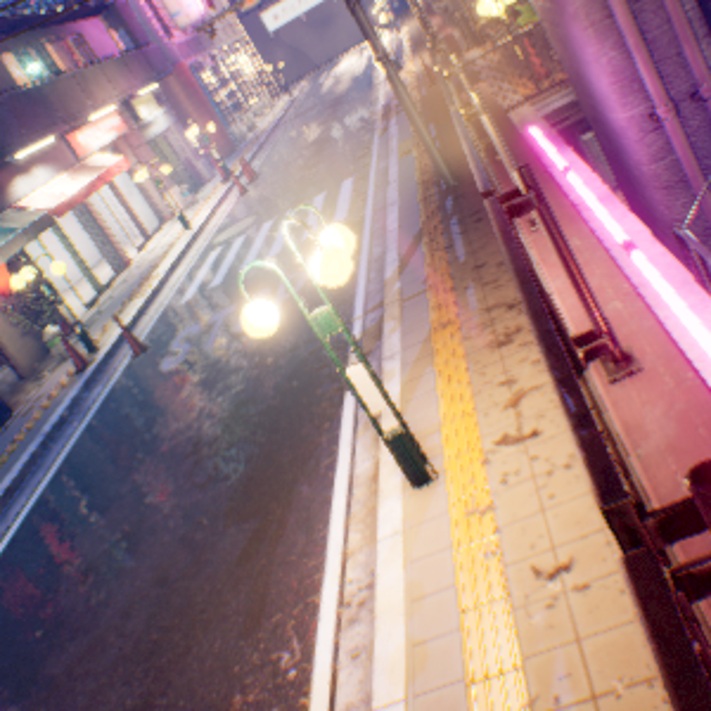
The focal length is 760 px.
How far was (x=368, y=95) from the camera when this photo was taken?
1089 inches

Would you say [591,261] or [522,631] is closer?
[522,631]

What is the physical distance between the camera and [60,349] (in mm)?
15866

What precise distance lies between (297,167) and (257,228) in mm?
5173

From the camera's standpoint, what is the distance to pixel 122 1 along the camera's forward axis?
992 inches

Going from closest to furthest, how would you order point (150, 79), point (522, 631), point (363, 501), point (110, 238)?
point (522, 631), point (363, 501), point (110, 238), point (150, 79)

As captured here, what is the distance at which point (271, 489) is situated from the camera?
7829mm

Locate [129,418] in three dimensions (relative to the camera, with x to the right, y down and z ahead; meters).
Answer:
(-3.45, 0.86, 11.69)

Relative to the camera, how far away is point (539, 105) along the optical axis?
13.2 m

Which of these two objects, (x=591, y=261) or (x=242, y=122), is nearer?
(x=591, y=261)

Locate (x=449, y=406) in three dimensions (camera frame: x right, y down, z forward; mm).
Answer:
(816, 391, 6942)

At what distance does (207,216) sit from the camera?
72.9 feet

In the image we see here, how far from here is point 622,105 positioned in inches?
374

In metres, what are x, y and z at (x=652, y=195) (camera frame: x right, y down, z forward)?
(4.02, -2.23, 10.21)

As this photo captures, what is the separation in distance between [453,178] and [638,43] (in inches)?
156

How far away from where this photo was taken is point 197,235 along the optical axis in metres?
21.0

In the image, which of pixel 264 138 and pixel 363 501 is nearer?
pixel 363 501

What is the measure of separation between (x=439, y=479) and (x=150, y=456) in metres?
5.13

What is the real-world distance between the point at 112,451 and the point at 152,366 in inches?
103

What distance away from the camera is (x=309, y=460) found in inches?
311

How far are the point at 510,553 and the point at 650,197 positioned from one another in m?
6.88

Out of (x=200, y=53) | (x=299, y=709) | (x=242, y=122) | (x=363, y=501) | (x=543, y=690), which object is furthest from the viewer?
(x=242, y=122)

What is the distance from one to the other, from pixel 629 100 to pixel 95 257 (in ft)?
67.1
